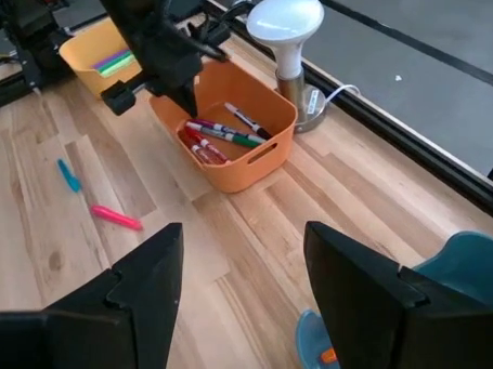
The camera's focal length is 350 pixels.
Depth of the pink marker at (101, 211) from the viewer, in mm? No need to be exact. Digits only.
502

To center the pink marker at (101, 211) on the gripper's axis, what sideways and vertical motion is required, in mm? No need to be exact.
174 left and 169 down

